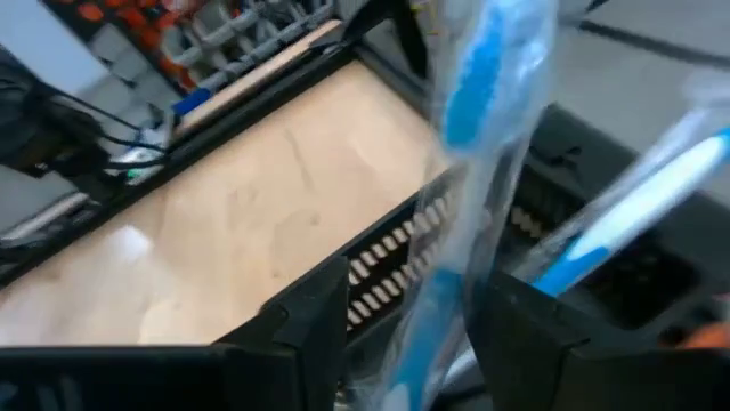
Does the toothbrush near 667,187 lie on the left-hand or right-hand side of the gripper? Right.
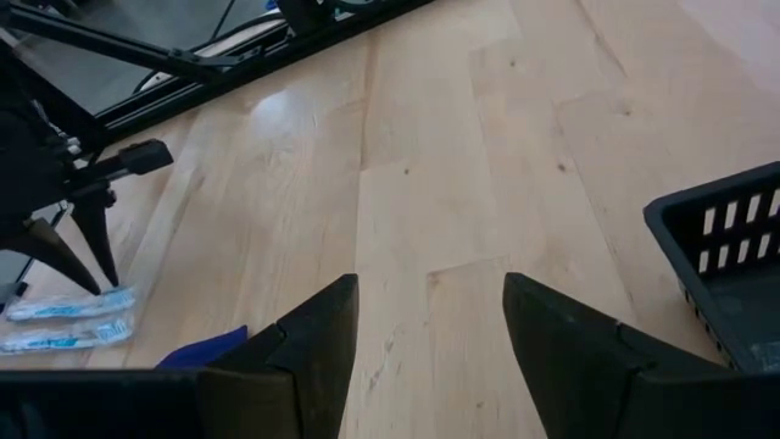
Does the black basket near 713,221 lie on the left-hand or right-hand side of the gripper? Right.
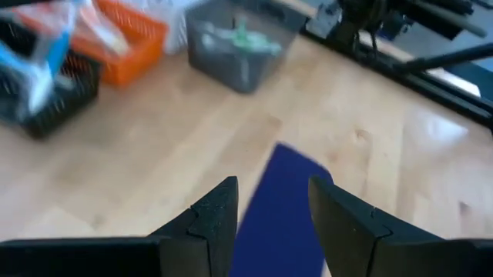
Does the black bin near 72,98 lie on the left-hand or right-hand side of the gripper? Left.
